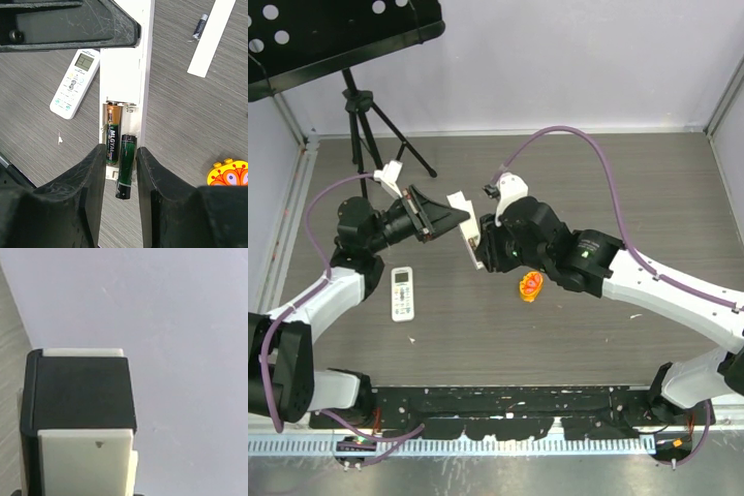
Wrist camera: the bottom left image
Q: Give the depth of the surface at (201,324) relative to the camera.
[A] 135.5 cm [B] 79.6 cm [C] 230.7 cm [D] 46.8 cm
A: B
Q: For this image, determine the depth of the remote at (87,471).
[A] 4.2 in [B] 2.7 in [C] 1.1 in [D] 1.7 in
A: A
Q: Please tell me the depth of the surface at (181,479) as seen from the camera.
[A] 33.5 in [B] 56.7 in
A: A
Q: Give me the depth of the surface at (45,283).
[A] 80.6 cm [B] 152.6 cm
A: A
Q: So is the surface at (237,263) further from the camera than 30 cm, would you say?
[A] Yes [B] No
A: A
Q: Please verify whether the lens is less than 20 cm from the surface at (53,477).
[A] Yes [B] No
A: A
